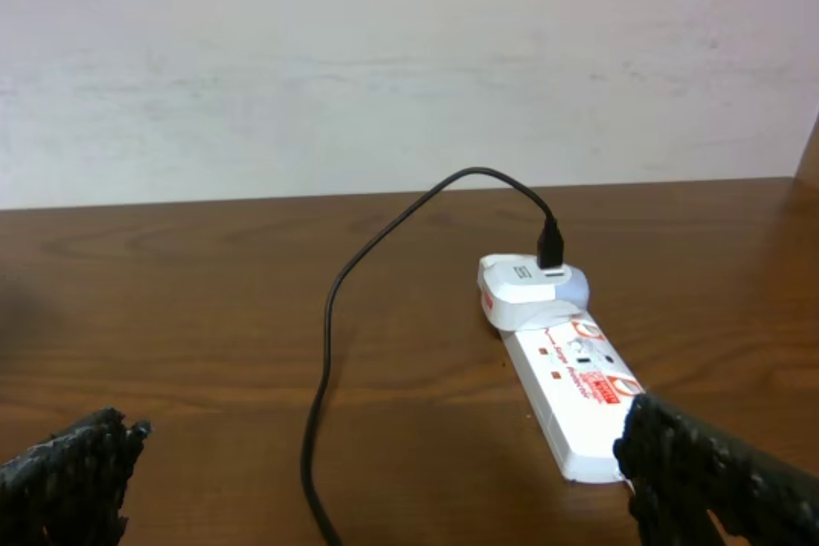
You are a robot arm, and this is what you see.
> how wide the socket at (x=572, y=381) is in meters? Round it. Answer in a sentence.
I'd put it at 0.07 metres.
> What depth would a depth sensor at the camera report for the socket at (x=572, y=381) in meters? Round it. Answer in a sentence.
The socket at (x=572, y=381) sits about 0.30 metres away.
